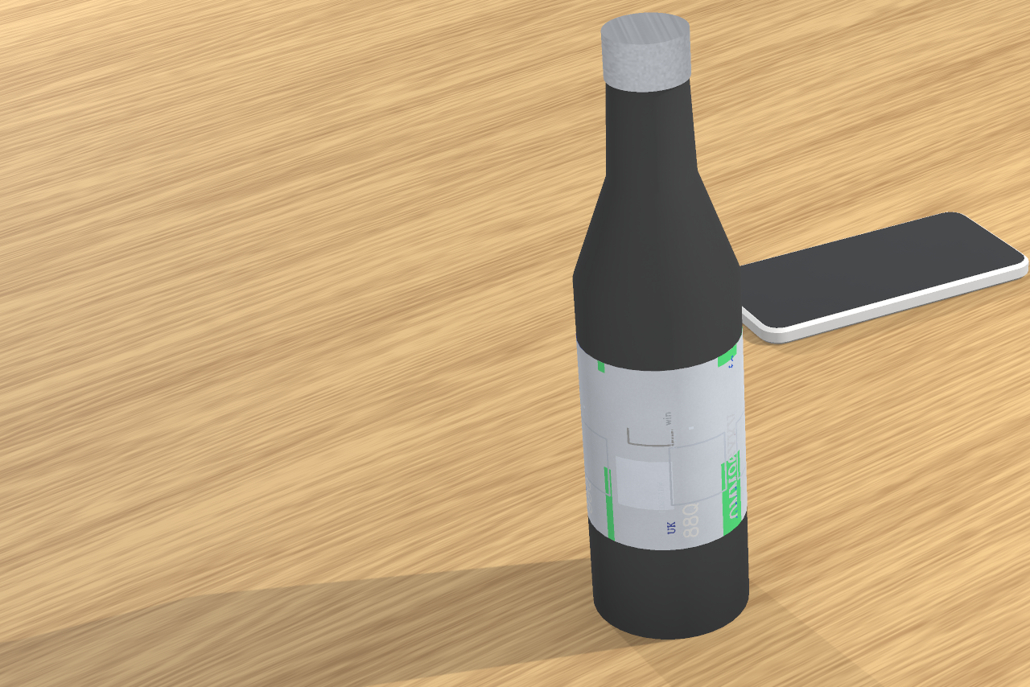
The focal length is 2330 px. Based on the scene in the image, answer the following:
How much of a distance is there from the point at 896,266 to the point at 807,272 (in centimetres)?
4.2

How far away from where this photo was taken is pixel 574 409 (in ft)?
3.360

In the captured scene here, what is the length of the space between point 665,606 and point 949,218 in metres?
0.363

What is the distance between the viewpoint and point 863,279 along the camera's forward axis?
1.096 metres

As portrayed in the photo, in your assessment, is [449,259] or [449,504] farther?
[449,259]

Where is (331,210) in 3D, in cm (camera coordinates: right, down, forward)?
(-9.7, -7.0, 122.6)

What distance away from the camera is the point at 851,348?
3.462ft

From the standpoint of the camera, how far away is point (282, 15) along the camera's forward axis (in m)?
1.494

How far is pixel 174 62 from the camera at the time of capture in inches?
56.45

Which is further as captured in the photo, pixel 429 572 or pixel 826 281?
pixel 826 281

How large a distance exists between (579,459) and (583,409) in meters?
0.143

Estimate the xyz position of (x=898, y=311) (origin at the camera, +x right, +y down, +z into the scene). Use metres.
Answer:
(0.178, -0.015, 1.082)

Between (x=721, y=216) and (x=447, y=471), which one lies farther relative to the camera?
(x=721, y=216)

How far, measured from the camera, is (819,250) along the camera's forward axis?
3.695ft

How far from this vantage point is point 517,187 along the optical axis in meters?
1.235

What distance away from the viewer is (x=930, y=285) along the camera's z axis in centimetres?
108.6

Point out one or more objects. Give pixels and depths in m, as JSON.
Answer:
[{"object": "bottle", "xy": [660, 356], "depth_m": 0.811}]

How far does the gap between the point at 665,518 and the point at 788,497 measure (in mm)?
121
